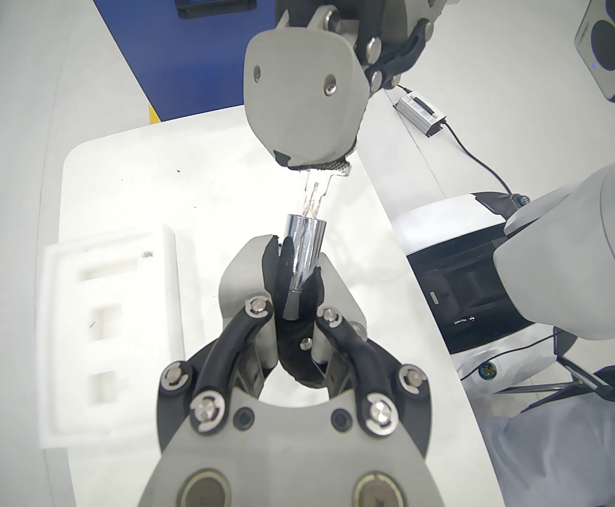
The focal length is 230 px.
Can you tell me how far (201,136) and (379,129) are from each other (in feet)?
3.866

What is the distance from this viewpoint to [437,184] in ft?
3.906

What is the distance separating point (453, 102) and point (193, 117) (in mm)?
1653

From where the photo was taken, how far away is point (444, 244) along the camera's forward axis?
70.9 centimetres

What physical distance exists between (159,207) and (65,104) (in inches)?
66.34

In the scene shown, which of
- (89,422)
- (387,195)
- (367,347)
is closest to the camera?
(367,347)

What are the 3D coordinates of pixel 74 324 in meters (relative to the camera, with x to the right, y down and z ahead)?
(-0.329, 0.099, 0.324)

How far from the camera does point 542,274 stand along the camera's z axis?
30.8cm

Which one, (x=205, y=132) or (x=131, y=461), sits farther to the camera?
(x=205, y=132)

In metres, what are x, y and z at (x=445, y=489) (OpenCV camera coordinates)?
(0.214, 0.329, 0.294)

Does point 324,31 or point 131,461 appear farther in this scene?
point 131,461

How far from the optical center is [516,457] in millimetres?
401

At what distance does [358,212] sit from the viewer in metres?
0.427

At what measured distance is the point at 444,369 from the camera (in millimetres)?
346

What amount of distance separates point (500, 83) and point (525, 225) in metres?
1.894

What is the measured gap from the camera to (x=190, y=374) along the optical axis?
70mm

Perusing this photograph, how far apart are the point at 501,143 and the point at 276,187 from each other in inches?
63.70

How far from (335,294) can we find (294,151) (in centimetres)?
5.9

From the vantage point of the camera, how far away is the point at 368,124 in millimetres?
1316

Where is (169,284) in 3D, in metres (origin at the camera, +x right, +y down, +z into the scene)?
(-0.194, 0.042, 0.354)

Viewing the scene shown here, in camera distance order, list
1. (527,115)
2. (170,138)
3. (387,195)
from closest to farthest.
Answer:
(170,138) → (387,195) → (527,115)

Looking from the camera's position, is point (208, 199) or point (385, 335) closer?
point (385, 335)

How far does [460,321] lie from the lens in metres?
0.699
